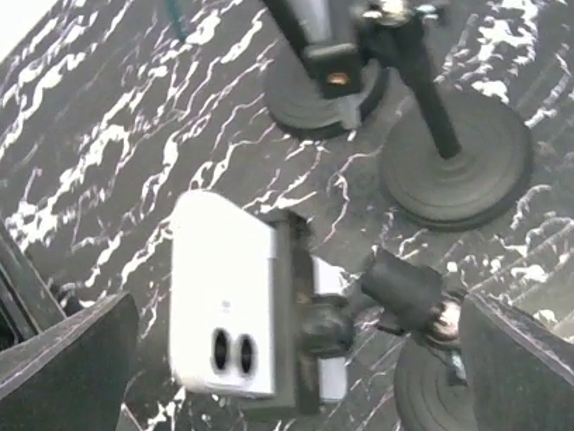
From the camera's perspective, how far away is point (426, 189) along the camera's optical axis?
1.459ft

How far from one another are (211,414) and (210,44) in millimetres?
361

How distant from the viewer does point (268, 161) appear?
0.534 m

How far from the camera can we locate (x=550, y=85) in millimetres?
454

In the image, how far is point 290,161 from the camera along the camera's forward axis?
20.66 inches

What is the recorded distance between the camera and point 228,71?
0.596 meters

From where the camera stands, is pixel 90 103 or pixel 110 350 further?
pixel 90 103

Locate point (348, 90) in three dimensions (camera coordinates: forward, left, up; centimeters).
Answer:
(31.6, -3.2, 6.4)

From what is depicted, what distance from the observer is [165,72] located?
63.1 cm

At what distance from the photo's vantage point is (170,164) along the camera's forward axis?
58.0 centimetres

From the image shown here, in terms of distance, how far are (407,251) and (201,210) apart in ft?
0.884

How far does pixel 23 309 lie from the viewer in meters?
0.590

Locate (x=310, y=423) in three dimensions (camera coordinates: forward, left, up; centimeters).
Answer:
(43.1, -1.7, -14.8)

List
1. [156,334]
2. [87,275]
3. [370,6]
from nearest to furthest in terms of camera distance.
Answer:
[370,6] < [156,334] < [87,275]

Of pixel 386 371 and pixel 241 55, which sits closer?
pixel 386 371

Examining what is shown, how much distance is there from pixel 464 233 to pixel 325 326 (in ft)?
0.764

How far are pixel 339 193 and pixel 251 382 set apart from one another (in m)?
0.295

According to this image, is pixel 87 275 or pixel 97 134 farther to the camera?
pixel 97 134

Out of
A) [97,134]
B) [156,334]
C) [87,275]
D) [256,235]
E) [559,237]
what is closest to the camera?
[256,235]

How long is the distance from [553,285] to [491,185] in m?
0.080

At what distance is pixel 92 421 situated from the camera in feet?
0.393

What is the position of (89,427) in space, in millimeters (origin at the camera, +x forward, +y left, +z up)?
(117, 38, -41)

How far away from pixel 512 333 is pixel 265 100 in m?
0.453
